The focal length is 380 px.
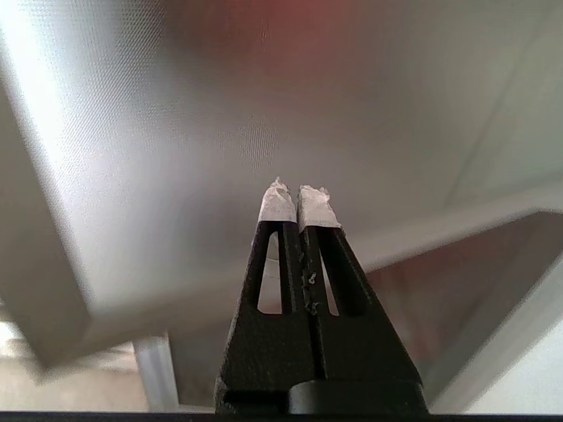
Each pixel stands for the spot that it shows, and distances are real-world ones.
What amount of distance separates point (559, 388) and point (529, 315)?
0.125 metres

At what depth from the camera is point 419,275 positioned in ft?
1.833

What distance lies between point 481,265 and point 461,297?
7.5 centimetres

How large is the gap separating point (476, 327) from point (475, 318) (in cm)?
2.8

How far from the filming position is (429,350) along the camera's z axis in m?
0.693

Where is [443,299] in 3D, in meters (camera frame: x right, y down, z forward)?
(0.248, 0.136, 0.593)

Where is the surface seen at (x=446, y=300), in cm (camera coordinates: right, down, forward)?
(25.4, 13.8, 59.5)

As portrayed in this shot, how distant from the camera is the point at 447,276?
55.9 cm

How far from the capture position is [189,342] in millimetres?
697

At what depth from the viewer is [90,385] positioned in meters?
1.101

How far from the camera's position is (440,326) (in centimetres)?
64.1

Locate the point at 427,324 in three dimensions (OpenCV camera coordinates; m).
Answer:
(0.242, 0.190, 0.640)

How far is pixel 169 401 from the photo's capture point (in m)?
0.853

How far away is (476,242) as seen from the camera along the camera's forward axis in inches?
20.10

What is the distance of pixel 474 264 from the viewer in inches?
21.16
